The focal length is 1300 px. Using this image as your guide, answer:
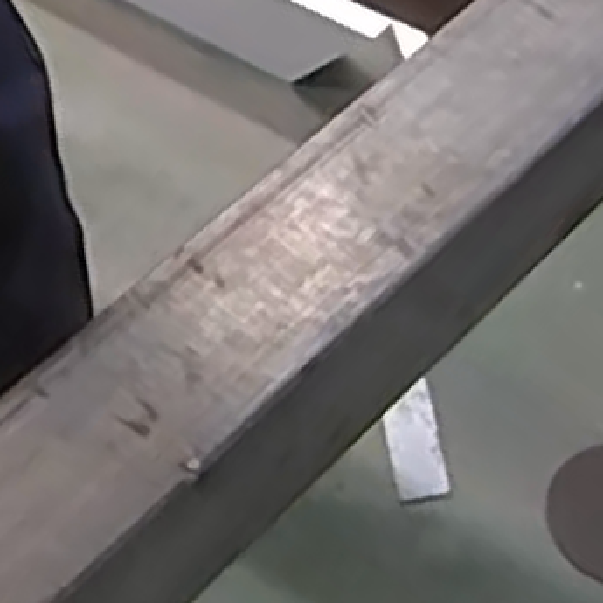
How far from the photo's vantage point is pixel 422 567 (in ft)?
2.962

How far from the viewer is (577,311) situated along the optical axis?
3.373ft

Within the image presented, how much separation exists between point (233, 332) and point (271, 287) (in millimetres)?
25

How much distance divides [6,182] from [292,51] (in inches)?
24.15

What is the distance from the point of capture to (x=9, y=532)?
43.6 centimetres

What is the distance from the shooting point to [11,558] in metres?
0.429

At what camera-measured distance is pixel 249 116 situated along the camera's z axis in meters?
1.181

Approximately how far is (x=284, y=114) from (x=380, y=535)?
1.431 feet

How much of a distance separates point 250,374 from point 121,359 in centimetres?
4.9

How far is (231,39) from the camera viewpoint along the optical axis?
1222 millimetres

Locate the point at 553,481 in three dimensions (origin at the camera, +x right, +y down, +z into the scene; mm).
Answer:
(182, 130, 938)

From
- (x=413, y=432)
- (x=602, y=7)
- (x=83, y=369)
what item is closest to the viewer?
(x=83, y=369)

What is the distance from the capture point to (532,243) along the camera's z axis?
578mm

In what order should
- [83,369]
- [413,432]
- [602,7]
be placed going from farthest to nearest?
1. [413,432]
2. [602,7]
3. [83,369]

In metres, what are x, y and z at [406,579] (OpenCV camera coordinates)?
(0.074, 0.194, 0.898)

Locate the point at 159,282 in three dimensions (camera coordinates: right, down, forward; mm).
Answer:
(-53, -7, 495)

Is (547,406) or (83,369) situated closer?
(83,369)

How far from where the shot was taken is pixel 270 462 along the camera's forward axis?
47.1cm

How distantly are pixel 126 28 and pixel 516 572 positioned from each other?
2.102 ft

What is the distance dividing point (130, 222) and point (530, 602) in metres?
0.491

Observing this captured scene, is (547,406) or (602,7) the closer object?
(602,7)

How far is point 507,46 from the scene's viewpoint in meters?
0.564
